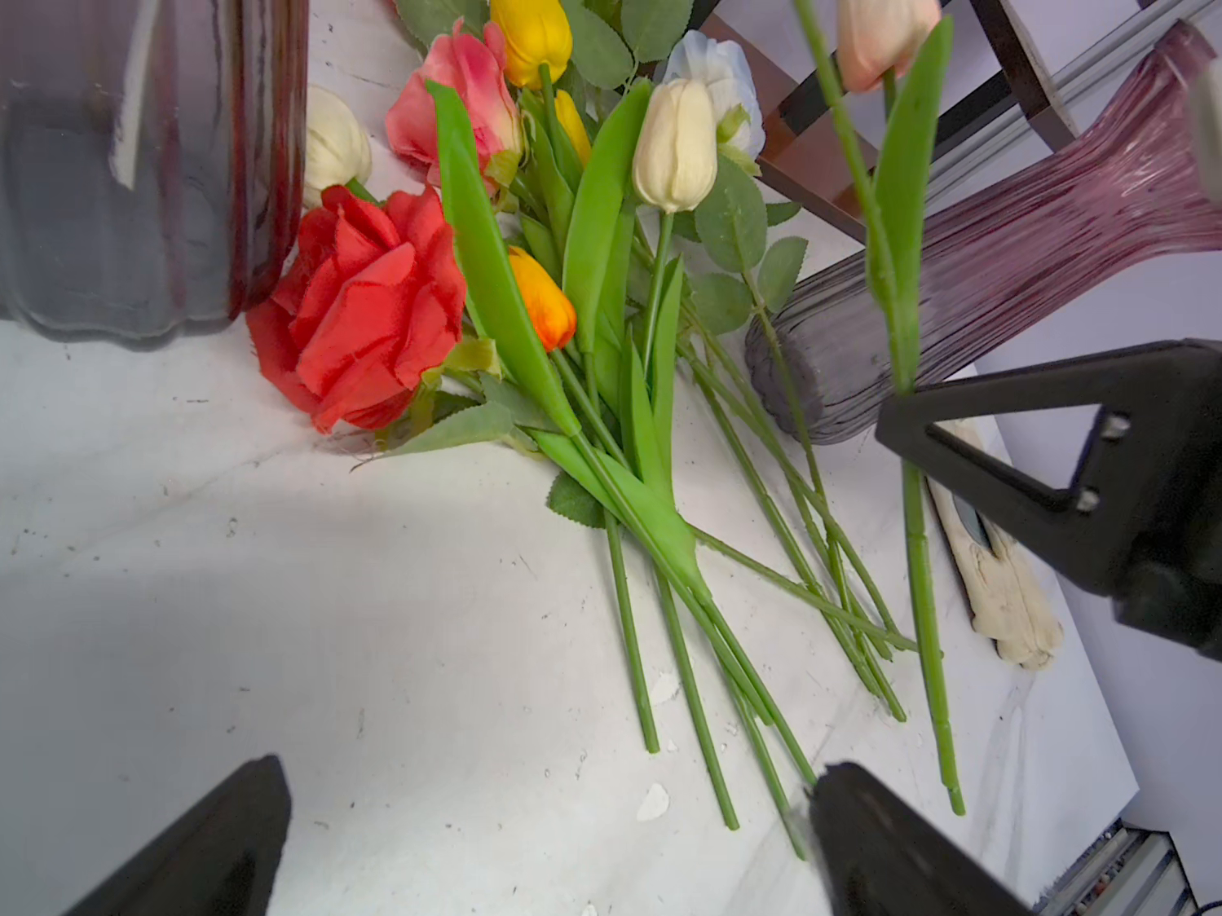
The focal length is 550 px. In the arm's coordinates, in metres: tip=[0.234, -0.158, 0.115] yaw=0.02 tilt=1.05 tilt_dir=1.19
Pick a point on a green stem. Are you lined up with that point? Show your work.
Green stem: pixel (665, 592)
Where the gripper would land, going straight down: (376, 785)
Gap right in the image ≈ 0.122 m
Gap up in the image ≈ 0.074 m
Image right, in the arm's axes = (cos(yaw), sin(yaw)) = (cos(0.02), sin(0.02)) = (1.000, 0.020)
Image up, in the arm's axes = (-sin(yaw), cos(yaw)) = (-0.020, 1.000)
Move = gap right × image right + gap up × image up = 0.122 × (1.000, 0.020) + 0.074 × (-0.020, 1.000) = (0.121, 0.076) m
Goal = tip + move = (0.234, -0.158) + (0.121, 0.076) = (0.355, -0.082) m
Distance to move = √(0.121² + 0.076²) = 0.143 m
Lined up (within 0.02 m)? 0.143 ≥ 0.02, so no
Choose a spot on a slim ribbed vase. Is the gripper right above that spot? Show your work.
Slim ribbed vase: pixel (1105, 205)
Where the gripper would land, going straight down: (376, 785)
Gap right in the image ≈ 0.232 m
Gap up in the image ≈ 0.210 m
Image right, in the arm's axes = (cos(yaw), sin(yaw)) = (cos(0.02), sin(0.02)) = (1.000, 0.020)
Image up, in the arm's axes = (-sin(yaw), cos(yaw)) = (-0.020, 1.000)
Move = gap right × image right + gap up × image up = 0.232 × (1.000, 0.020) + 0.210 × (-0.020, 1.000) = (0.228, 0.215) m
Goal = tip + move = (0.234, -0.158) + (0.228, 0.215) = (0.462, 0.057) m
Distance to move = √(0.228² + 0.215²) = 0.313 m
Lined up (within 0.02 m)? 0.313 ≥ 0.02, so no
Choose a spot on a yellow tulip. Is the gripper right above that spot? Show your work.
Yellow tulip: pixel (551, 310)
Where the gripper would land, going straight down: (376, 785)
Gap right in the image ≈ 0.032 m
Gap up in the image ≈ 0.158 m
Image right, in the arm's axes = (cos(yaw), sin(yaw)) = (cos(0.02), sin(0.02)) = (1.000, 0.020)
Image up, in the arm's axes = (-sin(yaw), cos(yaw)) = (-0.020, 1.000)
Move = gap right × image right + gap up × image up = 0.032 × (1.000, 0.020) + 0.158 × (-0.020, 1.000) = (0.029, 0.159) m
Goal = tip + move = (0.234, -0.158) + (0.029, 0.159) = (0.263, 0.001) m
Distance to move = √(0.029² + 0.159²) = 0.162 m
Lined up (within 0.02 m)? 0.162 ≥ 0.02, so no
